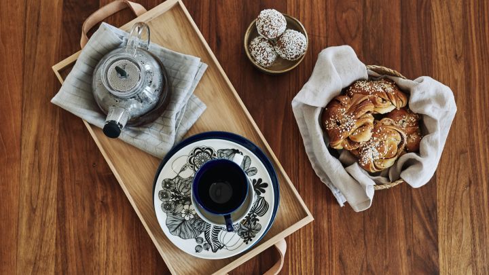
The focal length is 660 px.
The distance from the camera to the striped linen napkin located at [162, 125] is 41.9 inches.
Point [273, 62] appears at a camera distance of 43.9 inches.
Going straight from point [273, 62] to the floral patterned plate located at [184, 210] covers 11.4 inches.
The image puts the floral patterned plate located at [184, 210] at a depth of 41.3 inches.
